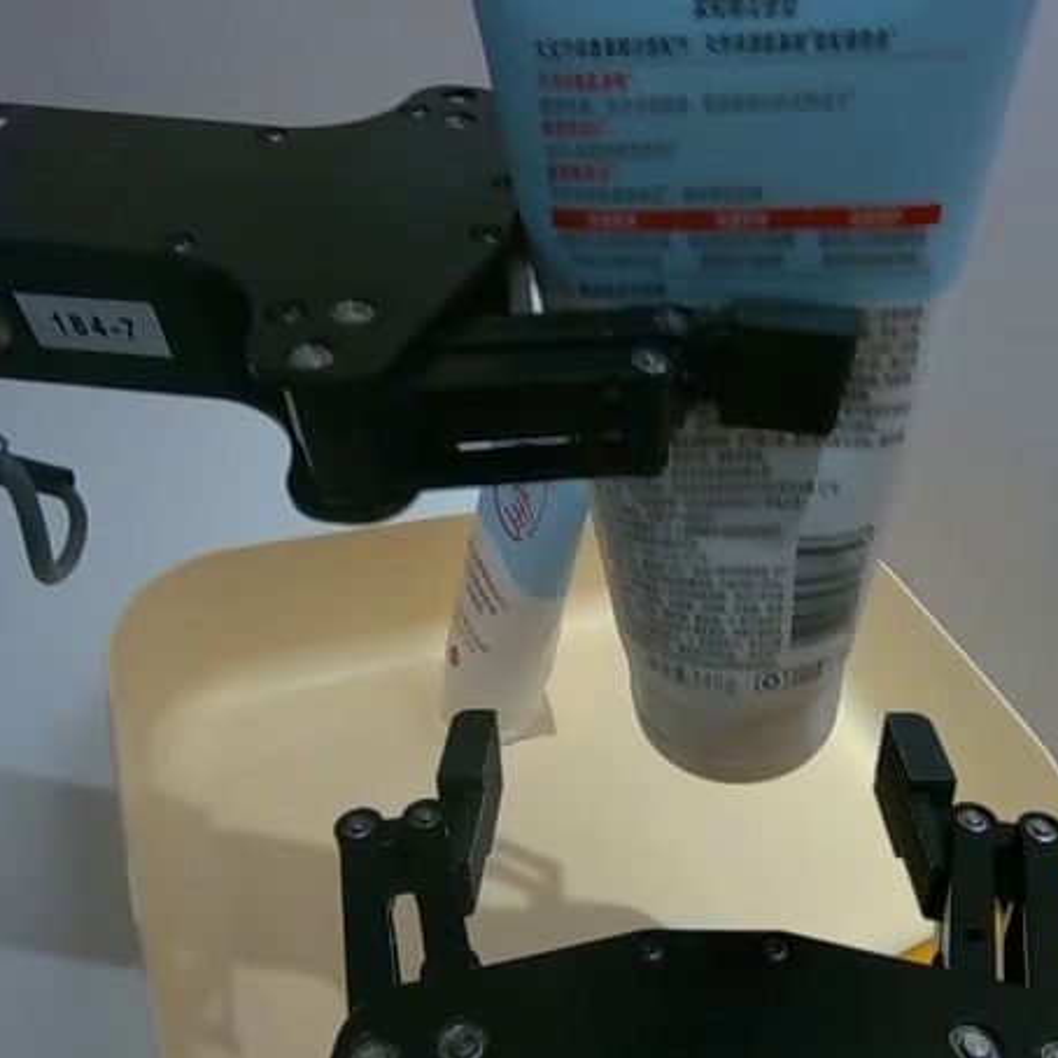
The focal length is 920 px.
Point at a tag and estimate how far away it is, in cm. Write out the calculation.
Position in the image: (92, 322)
Edge pixels: (27, 320), (161, 330)
Apparent size = sqrt((161 - 27)**2 + (330 - 320)**2) = 134 px
Actual size ~ 2.0 cm
Distance = focal length * actual size / apparent size = 920 * 2.0 / 134 = 13.7 cm
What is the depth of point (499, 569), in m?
0.362
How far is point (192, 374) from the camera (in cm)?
13.6
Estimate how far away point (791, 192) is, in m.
0.119
